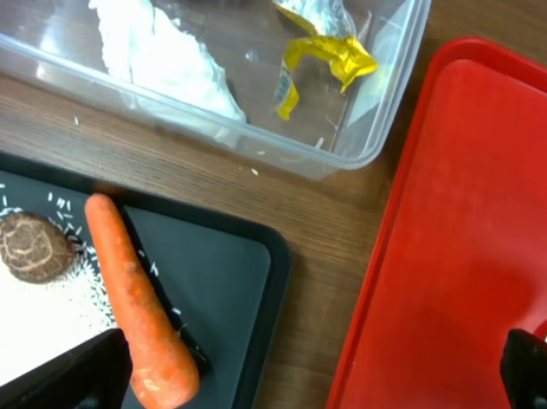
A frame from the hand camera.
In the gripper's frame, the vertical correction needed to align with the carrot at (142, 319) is 9.4 cm down.
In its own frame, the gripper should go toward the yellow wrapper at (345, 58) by 1.9 cm to the right and 5.1 cm up.
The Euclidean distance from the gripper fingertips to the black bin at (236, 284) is 19.9 cm.
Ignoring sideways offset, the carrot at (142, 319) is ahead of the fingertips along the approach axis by 11.6 cm.
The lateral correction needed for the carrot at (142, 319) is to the left.
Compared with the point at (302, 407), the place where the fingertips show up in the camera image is higher.
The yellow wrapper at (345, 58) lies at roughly 28.2 cm from the camera.
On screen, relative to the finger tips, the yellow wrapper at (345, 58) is higher.
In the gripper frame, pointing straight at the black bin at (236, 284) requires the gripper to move down.
